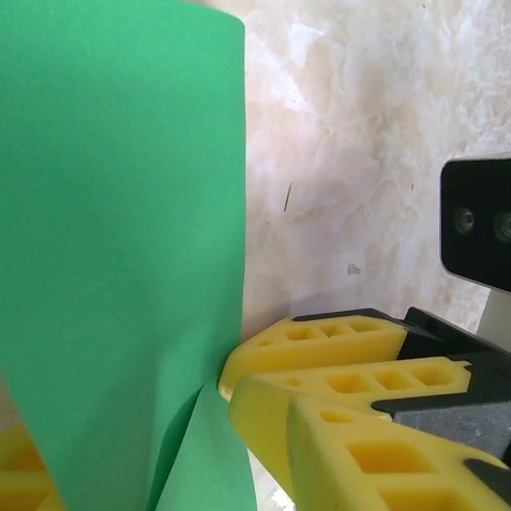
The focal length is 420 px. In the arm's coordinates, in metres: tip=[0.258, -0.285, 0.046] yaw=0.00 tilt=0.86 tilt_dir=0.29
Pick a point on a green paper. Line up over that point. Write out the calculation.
Green paper: at (212, 447)
Going straight down, the gripper lands at: (128, 368)
Offset right in the picture ~ 0.022 m
Offset up in the picture ~ -0.031 m
Picture right, in the arm's axes = (cos(yaw), sin(yaw)) = (cos(0.00), sin(0.00)) = (1.000, 0.000)
Picture up, in the arm's axes = (-sin(yaw), cos(yaw)) = (0.000, 1.000)
Move = offset right * picture right + offset up * picture up = 0.022 * (1.000, 0.000) + (-0.031) * (0.000, 1.000) = (0.022, -0.031) m
New position = tip + move = (0.258, -0.285) + (0.022, -0.031) = (0.280, -0.316) m
Length of the move = sqrt(0.022**2 + (-0.031)**2) = 0.038 m
Lined up already (within 0.02 m)? 0.038 >= 0.02, so no
